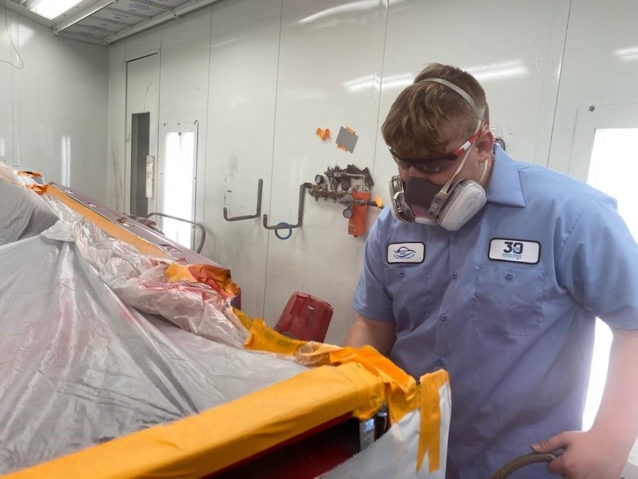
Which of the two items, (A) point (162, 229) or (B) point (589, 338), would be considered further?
(A) point (162, 229)

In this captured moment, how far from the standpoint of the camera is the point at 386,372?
1.99 feet

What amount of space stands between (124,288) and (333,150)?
177cm

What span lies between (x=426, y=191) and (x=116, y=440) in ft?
2.57

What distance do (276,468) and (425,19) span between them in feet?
6.73

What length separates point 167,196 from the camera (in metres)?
4.06

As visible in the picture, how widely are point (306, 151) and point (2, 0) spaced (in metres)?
3.54

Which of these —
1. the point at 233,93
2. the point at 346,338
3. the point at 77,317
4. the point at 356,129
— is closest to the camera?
the point at 77,317

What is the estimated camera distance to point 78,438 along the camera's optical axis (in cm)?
50

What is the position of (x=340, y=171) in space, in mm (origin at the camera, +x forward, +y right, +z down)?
(2402, 120, -378)

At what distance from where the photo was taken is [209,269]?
1204 millimetres

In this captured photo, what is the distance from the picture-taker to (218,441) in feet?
1.41

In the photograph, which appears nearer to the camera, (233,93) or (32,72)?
(233,93)

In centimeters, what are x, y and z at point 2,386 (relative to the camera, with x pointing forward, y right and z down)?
(58, -42, 20)

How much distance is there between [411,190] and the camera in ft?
3.31

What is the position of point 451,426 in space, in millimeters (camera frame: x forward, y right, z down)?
(1088, 335, 472)

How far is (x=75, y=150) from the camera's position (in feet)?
15.4

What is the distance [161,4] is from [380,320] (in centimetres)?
337

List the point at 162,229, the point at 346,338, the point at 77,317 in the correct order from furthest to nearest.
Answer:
the point at 162,229 → the point at 346,338 → the point at 77,317

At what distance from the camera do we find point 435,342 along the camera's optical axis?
1.09 m

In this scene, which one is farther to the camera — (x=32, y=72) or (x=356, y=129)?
(x=32, y=72)

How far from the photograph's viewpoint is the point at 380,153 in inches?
88.8

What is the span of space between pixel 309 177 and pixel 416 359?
169cm
